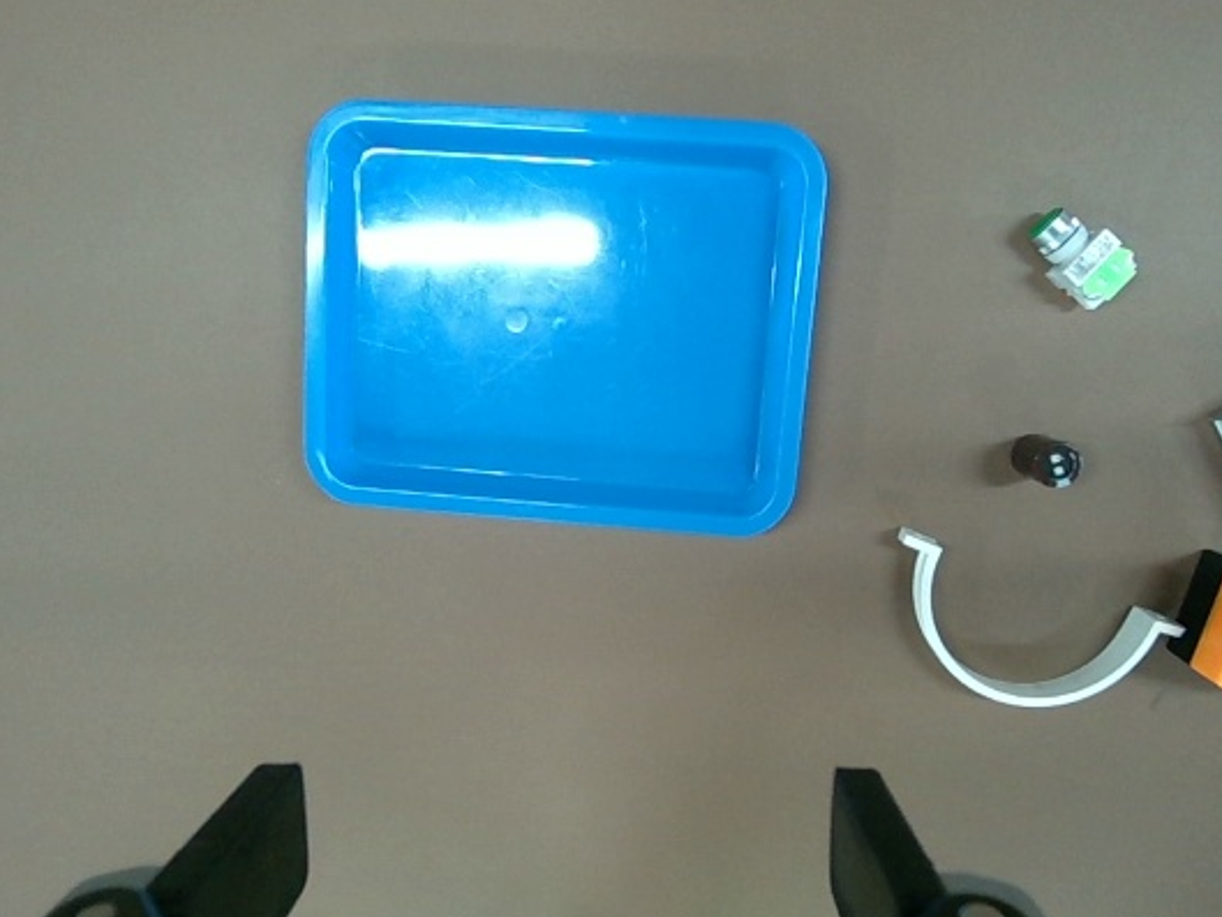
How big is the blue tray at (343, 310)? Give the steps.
Real span: about 33.3 cm
Opposite edges: (306, 303), (811, 333)
Span in the image = sqrt((811 - 306)^2 + (333 - 303)^2) = 506 px
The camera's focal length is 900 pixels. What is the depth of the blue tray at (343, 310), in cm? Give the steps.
Distance from the camera = focal length * real span / span in the image = 900 * 33.3 / 506 = 59.2 cm
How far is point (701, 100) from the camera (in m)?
0.581
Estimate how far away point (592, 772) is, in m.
0.666
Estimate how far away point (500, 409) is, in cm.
62.4
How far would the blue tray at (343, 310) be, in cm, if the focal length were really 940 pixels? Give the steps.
Distance from the camera = focal length * real span / span in the image = 940 * 33.3 / 506 = 61.9 cm
